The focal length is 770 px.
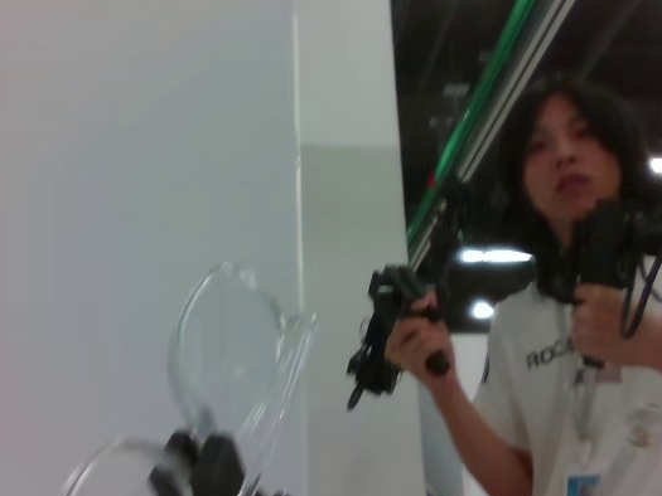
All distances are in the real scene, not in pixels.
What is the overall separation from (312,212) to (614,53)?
2551 millimetres

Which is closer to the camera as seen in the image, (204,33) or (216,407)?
(216,407)

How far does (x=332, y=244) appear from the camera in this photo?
195.1 cm

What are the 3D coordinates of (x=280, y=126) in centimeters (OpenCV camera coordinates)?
(-6.0, -14.4, 90.3)

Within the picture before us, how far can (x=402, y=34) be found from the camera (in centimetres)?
448.8

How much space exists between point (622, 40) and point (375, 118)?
2214mm

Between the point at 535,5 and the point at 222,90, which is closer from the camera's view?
the point at 222,90

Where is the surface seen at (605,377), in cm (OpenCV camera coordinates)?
(31.9, 15.0, 90.7)

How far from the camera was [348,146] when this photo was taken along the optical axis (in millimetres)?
2066

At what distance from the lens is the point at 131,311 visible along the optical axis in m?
0.801

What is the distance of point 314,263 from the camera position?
6.327 feet

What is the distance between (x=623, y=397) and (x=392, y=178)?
1.219 meters

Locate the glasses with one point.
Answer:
(227, 349)

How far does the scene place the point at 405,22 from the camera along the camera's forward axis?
4.398 meters

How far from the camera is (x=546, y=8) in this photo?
116.60 inches

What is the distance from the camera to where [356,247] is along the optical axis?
1.955 metres

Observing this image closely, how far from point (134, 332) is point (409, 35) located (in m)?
3.975

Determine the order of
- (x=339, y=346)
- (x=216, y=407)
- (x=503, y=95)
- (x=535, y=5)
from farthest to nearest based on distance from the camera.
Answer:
(x=503, y=95) > (x=535, y=5) > (x=339, y=346) > (x=216, y=407)
